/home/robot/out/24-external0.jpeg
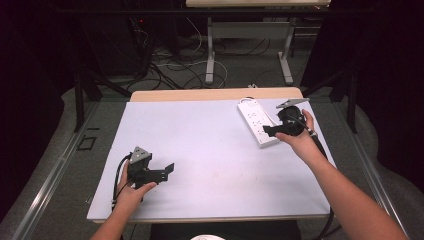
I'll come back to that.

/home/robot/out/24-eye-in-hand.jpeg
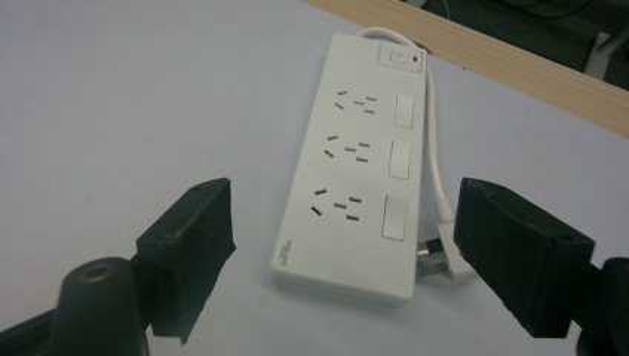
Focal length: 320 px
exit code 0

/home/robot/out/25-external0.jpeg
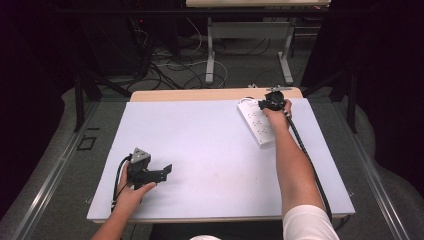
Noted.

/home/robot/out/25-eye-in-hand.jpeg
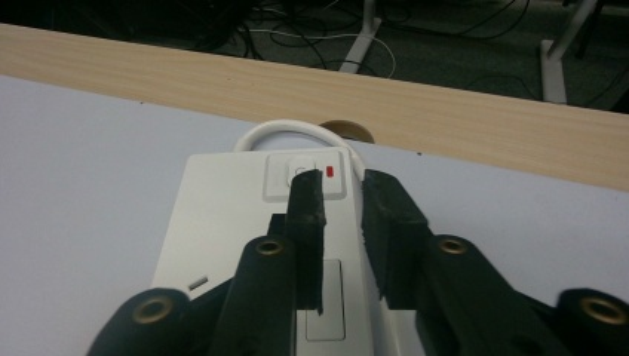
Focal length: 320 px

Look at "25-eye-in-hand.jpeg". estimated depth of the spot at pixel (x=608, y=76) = 1183mm.
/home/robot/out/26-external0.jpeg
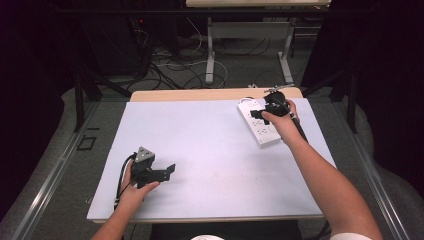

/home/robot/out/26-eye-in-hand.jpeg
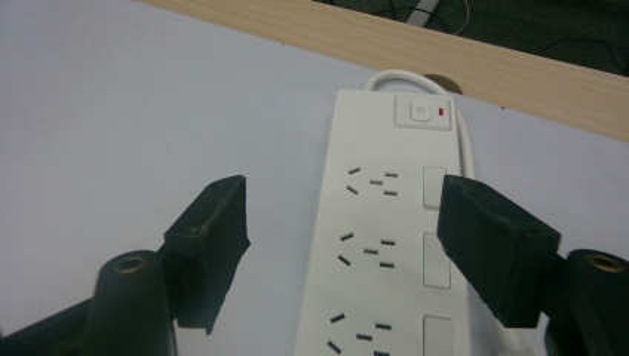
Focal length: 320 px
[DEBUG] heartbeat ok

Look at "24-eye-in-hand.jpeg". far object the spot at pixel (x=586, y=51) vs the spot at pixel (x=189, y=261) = The spot at pixel (x=586, y=51).
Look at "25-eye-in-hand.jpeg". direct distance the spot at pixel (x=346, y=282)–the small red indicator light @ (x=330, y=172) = 52mm.
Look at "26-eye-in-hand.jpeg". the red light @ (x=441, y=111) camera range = 219mm.
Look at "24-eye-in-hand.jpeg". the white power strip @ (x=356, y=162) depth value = 224mm.
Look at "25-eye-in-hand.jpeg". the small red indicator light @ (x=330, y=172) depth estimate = 153mm.
